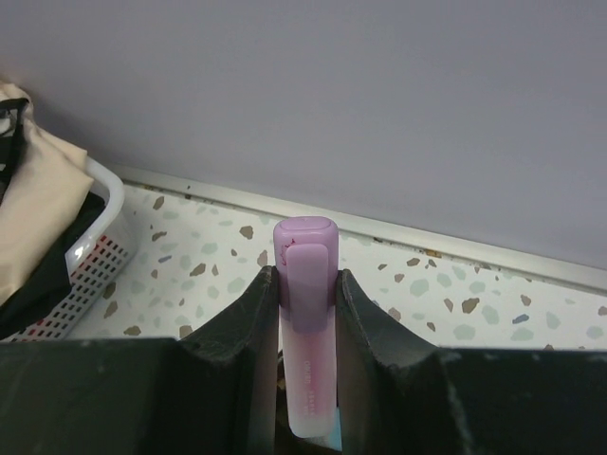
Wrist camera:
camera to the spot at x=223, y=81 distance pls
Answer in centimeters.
roughly 31.5 cm

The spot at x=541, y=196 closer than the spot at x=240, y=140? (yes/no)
yes

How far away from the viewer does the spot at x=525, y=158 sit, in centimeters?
roughly 28.3 cm

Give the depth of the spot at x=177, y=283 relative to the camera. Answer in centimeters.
roughly 41.4 cm

